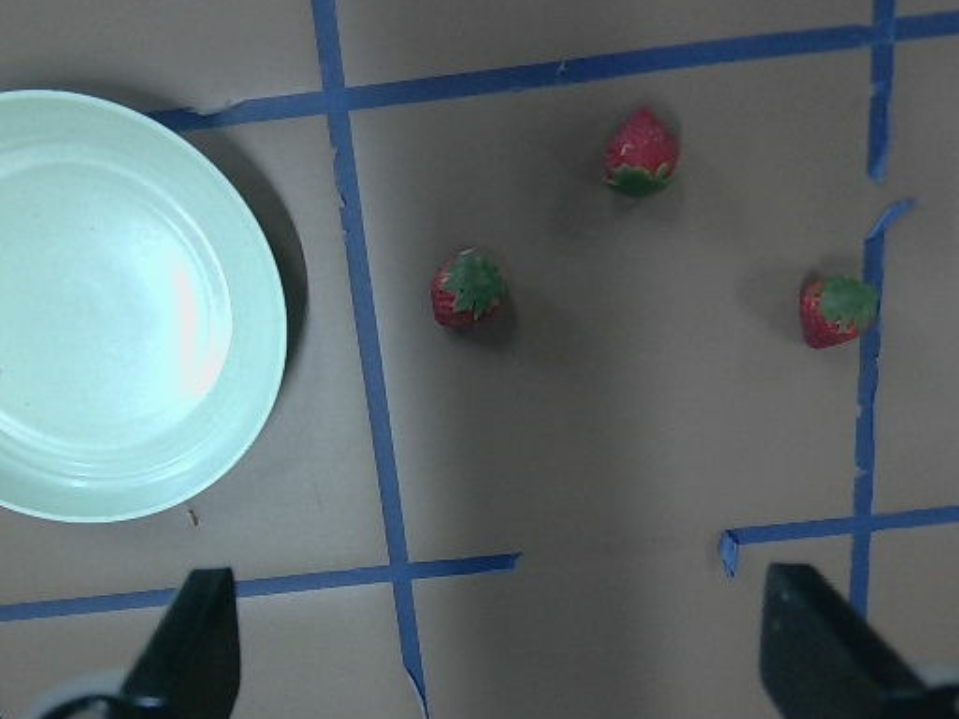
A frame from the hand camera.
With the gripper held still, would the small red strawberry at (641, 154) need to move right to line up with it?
Nope.

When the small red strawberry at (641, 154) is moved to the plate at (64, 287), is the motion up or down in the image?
Down.

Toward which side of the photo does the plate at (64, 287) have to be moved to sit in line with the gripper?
Right.

